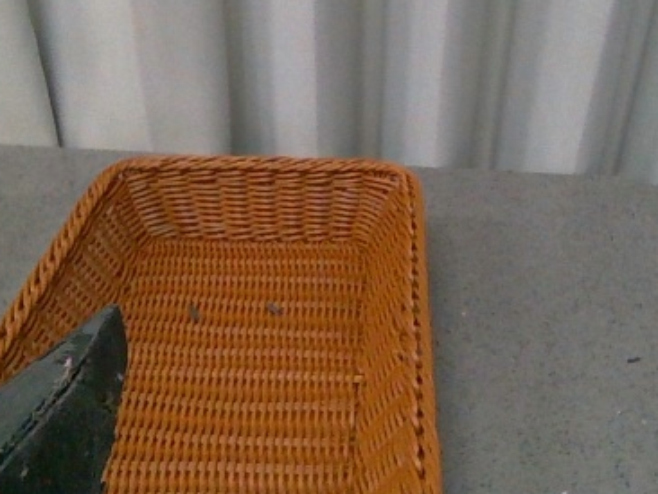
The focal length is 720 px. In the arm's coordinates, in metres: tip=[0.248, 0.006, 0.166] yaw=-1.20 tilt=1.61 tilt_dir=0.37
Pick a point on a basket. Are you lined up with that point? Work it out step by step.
Basket: at (259, 444)
Spot straight below the gripper: below the image
Offset right in the image ≈ -0.062 m
Offset up in the image ≈ 0.203 m
Image right, in the arm's axes = (cos(yaw), sin(yaw)) = (cos(-1.20), sin(-1.20)) = (0.362, -0.932)
Image up, in the arm's axes = (-sin(yaw), cos(yaw)) = (0.932, 0.362)
Move = offset right × image right + offset up × image up = -0.062 × (0.362, -0.932) + 0.203 × (0.932, 0.362) = (0.167, 0.131) m
Goal = tip + move = (0.248, 0.006) + (0.167, 0.131) = (0.415, 0.137) m
Length of the move = √(0.167² + 0.131²) = 0.212 m
Lined up (within 0.02 m)? 0.212 ≥ 0.02, so no
